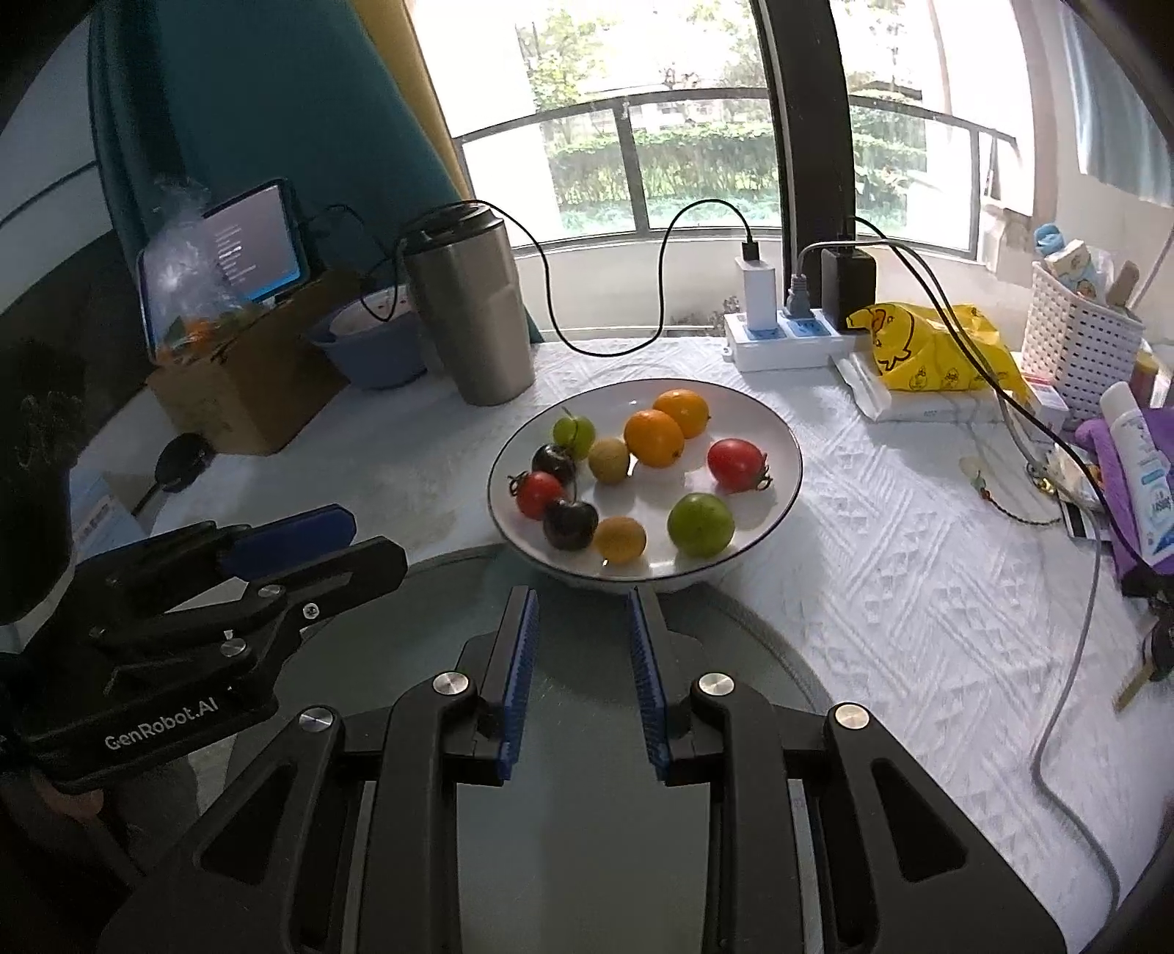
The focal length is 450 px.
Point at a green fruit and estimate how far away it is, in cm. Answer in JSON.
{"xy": [698, 521], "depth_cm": 20.4}
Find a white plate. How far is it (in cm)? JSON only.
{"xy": [646, 498], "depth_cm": 25.8}
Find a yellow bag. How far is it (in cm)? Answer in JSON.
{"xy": [915, 352], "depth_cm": 23.9}
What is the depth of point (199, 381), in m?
0.343
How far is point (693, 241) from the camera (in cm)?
163.1
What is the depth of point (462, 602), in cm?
23.2
